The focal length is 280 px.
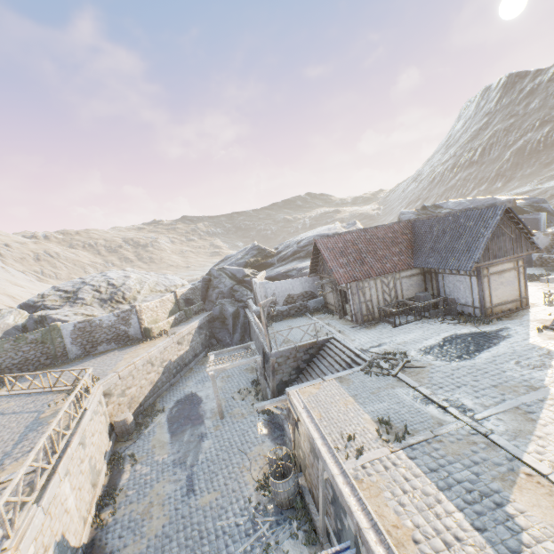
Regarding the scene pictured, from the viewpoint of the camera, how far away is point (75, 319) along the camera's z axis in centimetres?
2545

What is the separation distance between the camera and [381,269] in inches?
725

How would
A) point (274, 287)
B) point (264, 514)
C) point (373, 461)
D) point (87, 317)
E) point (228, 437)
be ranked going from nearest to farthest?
point (373, 461)
point (264, 514)
point (228, 437)
point (274, 287)
point (87, 317)

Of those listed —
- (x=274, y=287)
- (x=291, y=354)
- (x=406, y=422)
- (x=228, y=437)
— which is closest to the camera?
(x=406, y=422)

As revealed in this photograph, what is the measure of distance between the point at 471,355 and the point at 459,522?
26.1 feet

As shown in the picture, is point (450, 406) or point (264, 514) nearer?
point (450, 406)

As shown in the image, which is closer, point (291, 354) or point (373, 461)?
point (373, 461)

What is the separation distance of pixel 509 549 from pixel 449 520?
0.96 metres

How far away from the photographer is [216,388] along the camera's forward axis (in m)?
16.5

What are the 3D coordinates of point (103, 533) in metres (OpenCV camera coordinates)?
(-6.57, 9.74, 10.85)

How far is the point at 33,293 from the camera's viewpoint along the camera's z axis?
5898 centimetres

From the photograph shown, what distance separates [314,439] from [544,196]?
57.2 meters

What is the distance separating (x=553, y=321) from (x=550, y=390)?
586 cm

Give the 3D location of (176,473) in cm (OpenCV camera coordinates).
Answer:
(-463, 908, 1315)

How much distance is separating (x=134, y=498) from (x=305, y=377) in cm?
962

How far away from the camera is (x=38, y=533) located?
8.16 meters

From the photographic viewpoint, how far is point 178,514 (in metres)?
11.0

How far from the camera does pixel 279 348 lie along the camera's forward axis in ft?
54.7

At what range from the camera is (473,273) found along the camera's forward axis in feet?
50.1

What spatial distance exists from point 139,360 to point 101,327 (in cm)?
681

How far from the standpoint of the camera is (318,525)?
915 centimetres

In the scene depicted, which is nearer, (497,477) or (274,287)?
(497,477)

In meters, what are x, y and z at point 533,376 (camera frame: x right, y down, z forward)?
(8.94, 3.48, 9.82)
